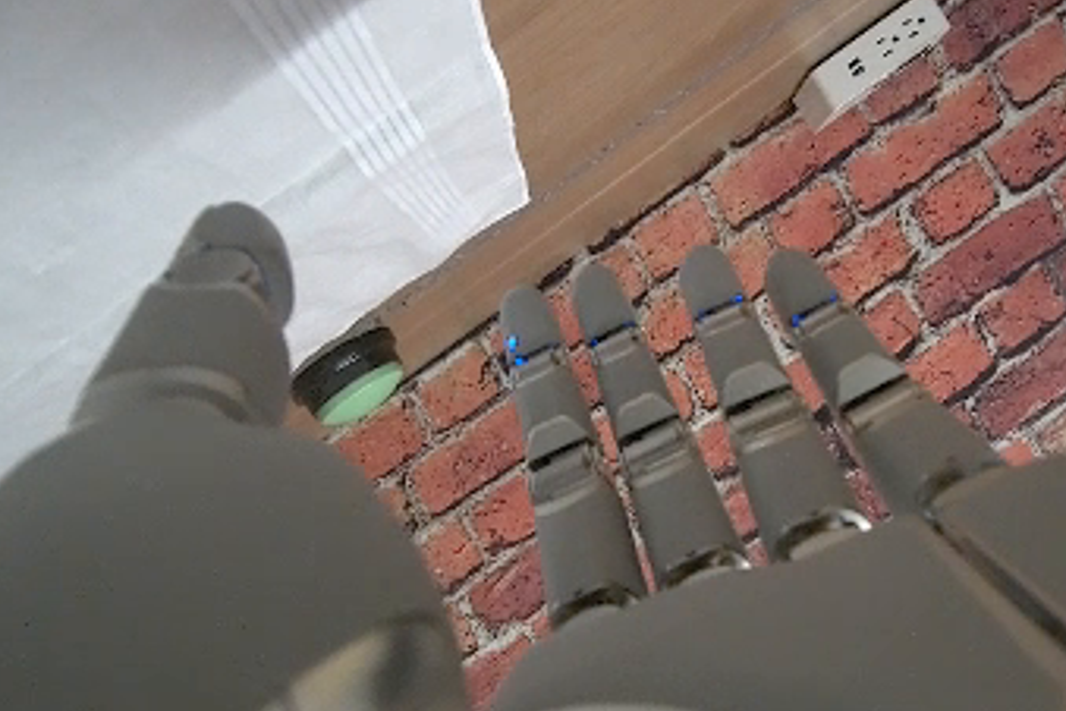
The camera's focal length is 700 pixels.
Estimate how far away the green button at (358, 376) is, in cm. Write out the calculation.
True span ≈ 7.6 cm
Opposite edges: (302, 405), (398, 357)
Apparent span = √((398 - 302)² + (405 - 357)²) = 107 px
Distance = focal length · true span / apparent span = 700 · 7.6 / 107 = 49.7 cm
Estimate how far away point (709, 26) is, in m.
0.415
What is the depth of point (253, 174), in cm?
25.0
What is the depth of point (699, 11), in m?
0.384
